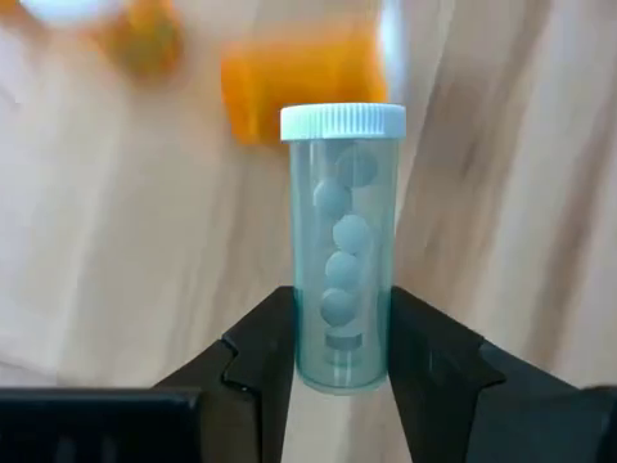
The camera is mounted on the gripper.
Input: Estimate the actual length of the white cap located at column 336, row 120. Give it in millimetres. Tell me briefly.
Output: The longest measurement of the white cap located at column 336, row 120 is around 26 mm.
